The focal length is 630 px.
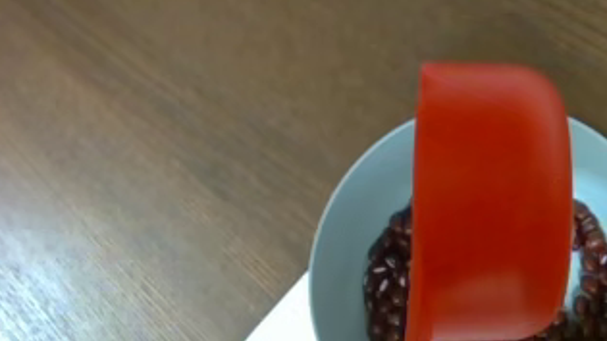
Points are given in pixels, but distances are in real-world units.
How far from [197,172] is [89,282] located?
0.08m

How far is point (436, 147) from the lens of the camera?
10.4cm

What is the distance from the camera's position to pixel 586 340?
0.683 feet

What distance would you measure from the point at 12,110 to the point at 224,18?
149 mm

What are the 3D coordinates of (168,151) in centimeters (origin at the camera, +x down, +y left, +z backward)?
(-1.1, 7.3, -37.1)

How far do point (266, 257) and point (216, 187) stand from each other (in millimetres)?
51

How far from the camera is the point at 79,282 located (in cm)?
36.5

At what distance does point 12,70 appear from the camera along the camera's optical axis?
44.2cm

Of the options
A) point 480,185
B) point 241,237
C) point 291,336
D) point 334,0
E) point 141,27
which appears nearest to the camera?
point 480,185

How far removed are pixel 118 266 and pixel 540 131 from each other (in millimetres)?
297

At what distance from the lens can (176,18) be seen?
1.323ft

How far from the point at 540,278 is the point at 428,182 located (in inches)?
0.97

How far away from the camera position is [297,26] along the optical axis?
36.6 centimetres

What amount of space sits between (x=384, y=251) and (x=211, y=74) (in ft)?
0.60

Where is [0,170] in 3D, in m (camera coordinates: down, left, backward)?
(0.000, 0.179, -0.416)

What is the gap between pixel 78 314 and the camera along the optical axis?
0.36 meters

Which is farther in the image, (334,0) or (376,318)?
(334,0)

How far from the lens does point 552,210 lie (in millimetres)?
99

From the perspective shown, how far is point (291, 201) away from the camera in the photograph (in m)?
0.33

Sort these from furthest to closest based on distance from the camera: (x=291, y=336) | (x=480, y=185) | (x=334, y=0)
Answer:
(x=334, y=0) > (x=291, y=336) > (x=480, y=185)

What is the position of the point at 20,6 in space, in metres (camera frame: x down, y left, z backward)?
(-0.110, 0.186, -0.461)
